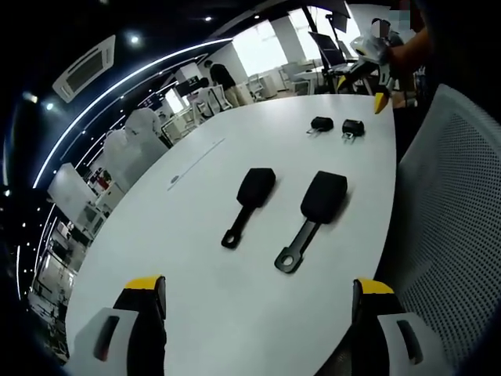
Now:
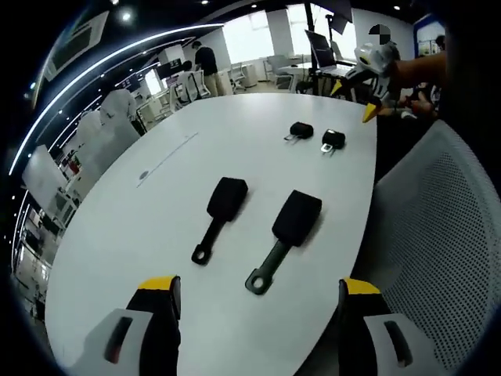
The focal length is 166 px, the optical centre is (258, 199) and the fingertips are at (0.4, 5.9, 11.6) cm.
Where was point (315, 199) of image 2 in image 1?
[340, 177]
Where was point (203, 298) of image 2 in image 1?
[231, 280]
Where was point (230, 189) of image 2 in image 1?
[258, 177]
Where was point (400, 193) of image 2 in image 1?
[422, 174]
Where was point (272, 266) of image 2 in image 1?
[302, 244]
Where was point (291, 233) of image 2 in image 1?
[319, 208]
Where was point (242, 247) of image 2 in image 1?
[271, 229]
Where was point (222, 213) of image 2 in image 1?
[251, 198]
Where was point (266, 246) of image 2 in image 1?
[295, 225]
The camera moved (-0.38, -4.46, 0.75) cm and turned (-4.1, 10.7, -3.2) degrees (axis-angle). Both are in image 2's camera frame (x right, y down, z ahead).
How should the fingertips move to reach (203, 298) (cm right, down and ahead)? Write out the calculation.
Match in image 1: (231, 280)
Lens distortion: too large to triangulate
Estimated depth: about 20.0 cm
Right of the camera: about -8.0 cm
Down from the camera: about 14.2 cm
Offset = (right, down, depth) - fingertips = (-8.0, 14.2, 20.0) - (0.4, 5.9, 11.6) = (-8.4, 8.3, 8.4) cm
Is that point where the fingertips would close? no
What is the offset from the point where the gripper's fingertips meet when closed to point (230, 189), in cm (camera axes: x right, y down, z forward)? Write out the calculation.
Match in image 1: (258, 177)
Lens distortion: small
Without the rotation = (258, 177) rotated by (4.1, -10.7, 3.2) degrees = (228, 163)
Parallax in y = 163 - 189 = -26 px
Pixels from centre = 163 - 199 = -36 px
Depth = (focal length * move down - pixels from centre * move ahead) / parallax = (166 * (-4.46) - (-36) * 0.75) / (-26) = (-740.36 - (-27)) / (-26) = -713.36 / (-26) = 27.4 cm
Right of the camera: about -4.7 cm
Down from the camera: about -1.8 cm
Offset = (right, down, depth) - fingertips = (-4.7, -1.8, 27.4) - (0.4, 5.9, 11.6) = (-5.1, -7.7, 15.8) cm
Is that point where the fingertips would close? no
